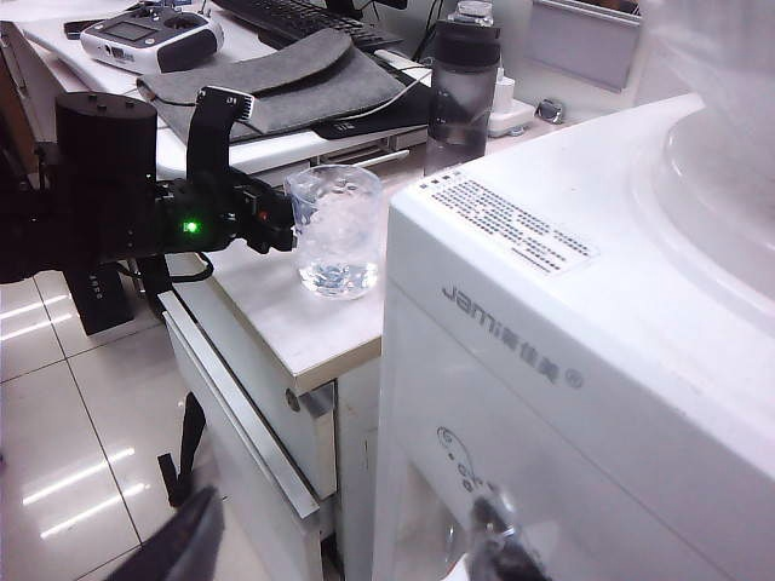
Operator: what's the forward distance to the mug from the fingertips along the tool axis
Answer in centimeters.
Robot: 35 cm
Operator: Estimate how far the mug sits to the left or right of the gripper tips. Answer in centimeters.
Robot: Left: 5 cm
